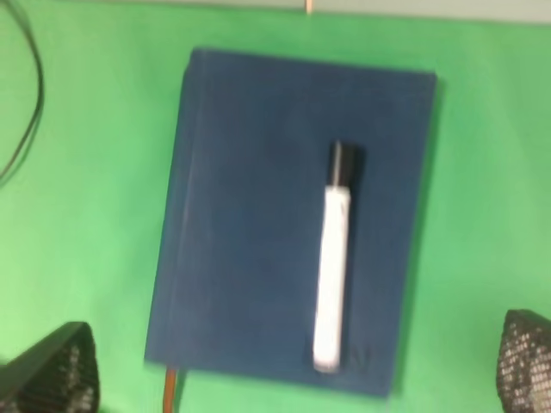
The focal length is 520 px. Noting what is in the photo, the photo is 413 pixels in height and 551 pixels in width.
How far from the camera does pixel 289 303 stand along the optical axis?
333mm

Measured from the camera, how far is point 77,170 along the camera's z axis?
36.2 cm

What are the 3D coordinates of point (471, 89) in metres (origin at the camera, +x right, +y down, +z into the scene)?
(0.132, -0.080, 0.348)

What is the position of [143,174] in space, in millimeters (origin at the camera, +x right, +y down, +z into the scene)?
(-90, -25, 359)

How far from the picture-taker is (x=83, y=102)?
0.36m

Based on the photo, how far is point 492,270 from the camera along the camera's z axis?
34.3cm

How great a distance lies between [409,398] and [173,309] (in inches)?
6.51

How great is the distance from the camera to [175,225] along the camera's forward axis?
0.34m

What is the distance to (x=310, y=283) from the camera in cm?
33.2

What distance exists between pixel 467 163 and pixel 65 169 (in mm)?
274

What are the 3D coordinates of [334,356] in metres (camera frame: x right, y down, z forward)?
(0.037, 0.089, 0.315)

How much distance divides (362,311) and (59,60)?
0.27 meters

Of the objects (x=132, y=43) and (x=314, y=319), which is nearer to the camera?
(x=314, y=319)

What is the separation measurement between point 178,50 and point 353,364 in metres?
0.24

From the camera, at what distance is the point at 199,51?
0.34 m

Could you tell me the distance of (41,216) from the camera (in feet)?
1.19

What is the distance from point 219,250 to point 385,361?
0.13 metres

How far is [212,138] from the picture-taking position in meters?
0.34

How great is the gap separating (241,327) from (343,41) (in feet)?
0.66
